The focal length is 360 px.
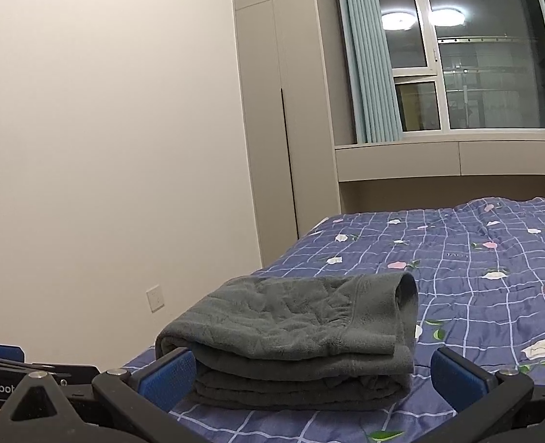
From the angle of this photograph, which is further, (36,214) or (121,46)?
(121,46)

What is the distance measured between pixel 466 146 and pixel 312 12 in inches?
46.96

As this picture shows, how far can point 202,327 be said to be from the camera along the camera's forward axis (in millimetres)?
346

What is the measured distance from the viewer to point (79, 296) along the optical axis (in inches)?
45.73

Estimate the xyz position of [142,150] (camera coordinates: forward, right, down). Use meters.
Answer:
(1.493, -0.567, -0.313)

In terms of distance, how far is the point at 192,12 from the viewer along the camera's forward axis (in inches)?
69.77

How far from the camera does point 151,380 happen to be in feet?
0.329

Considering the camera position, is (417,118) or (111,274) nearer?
(111,274)

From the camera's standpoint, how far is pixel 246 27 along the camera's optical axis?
83.49 inches

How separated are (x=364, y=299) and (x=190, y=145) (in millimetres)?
1565

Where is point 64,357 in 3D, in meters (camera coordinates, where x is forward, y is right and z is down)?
(1.061, -0.747, 0.446)

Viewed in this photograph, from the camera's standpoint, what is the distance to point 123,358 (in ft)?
4.240

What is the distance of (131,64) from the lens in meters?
1.426

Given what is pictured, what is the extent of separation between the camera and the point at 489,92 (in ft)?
7.279

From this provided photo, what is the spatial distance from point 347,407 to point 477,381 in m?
0.265

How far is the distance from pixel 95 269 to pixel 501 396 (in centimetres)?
138.4

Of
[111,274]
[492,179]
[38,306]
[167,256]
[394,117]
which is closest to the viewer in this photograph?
[38,306]

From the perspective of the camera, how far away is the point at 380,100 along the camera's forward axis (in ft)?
7.447

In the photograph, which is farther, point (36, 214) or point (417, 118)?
point (417, 118)

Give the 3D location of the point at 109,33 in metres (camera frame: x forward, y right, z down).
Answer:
(1.291, -0.710, -0.811)

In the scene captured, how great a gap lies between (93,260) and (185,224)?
1.834ft

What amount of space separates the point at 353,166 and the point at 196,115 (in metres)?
0.907

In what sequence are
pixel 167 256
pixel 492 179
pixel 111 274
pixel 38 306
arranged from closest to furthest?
1. pixel 38 306
2. pixel 111 274
3. pixel 167 256
4. pixel 492 179
